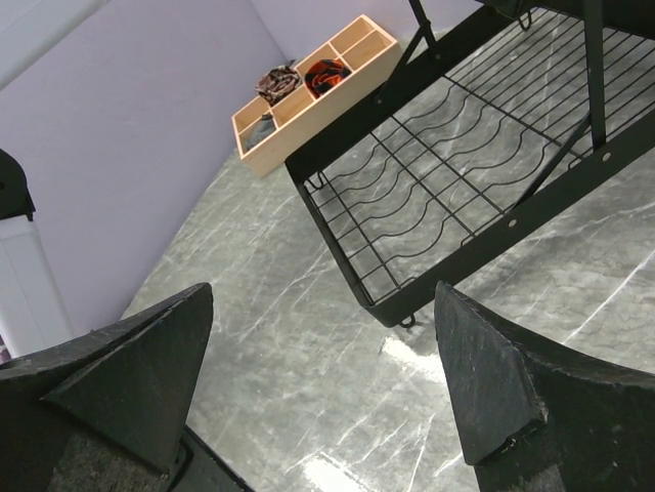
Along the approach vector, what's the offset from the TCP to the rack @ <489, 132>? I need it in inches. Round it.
13 inches
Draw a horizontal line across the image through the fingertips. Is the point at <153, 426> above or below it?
below
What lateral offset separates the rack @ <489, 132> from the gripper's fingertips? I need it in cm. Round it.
19 centimetres right
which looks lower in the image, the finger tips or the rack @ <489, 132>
the finger tips
